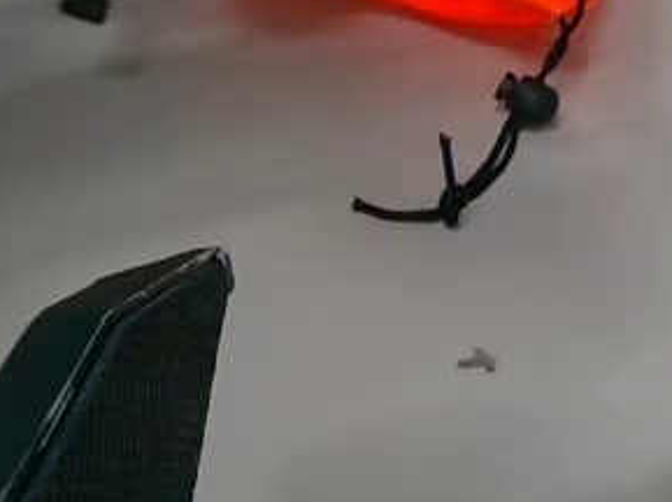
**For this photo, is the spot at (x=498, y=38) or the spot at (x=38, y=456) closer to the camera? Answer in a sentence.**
That would be the spot at (x=38, y=456).

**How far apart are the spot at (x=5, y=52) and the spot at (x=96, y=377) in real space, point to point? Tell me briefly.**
Just about 24.1cm.

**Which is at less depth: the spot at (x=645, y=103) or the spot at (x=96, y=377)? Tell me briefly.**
The spot at (x=96, y=377), it seems.

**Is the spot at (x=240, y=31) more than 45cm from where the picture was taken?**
no

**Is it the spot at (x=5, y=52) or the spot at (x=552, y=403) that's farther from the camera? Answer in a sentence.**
My answer is the spot at (x=5, y=52).

